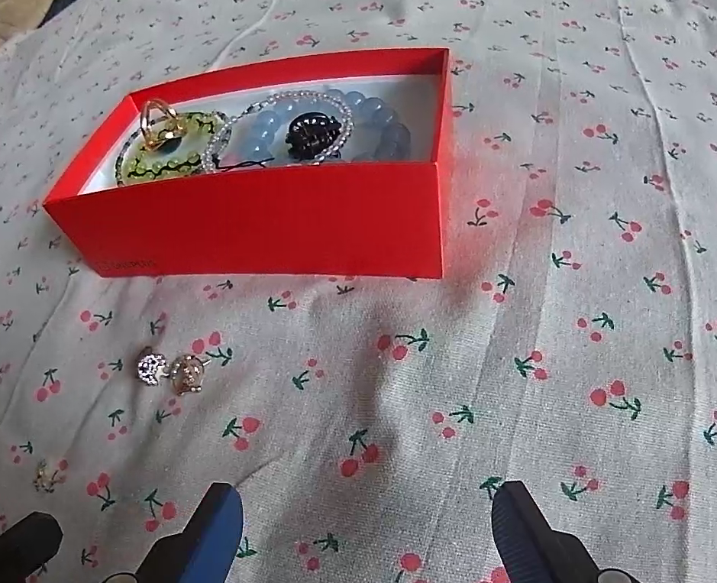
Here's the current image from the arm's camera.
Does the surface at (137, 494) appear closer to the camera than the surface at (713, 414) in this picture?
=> No.
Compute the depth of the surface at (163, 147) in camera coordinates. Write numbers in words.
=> Twenty-two centimetres.
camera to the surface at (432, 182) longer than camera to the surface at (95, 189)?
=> No.
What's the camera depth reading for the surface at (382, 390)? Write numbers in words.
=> Sixteen centimetres.
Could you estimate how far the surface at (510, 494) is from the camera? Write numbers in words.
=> Ten centimetres.
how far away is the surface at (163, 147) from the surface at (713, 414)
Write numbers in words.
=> Twenty-seven centimetres.
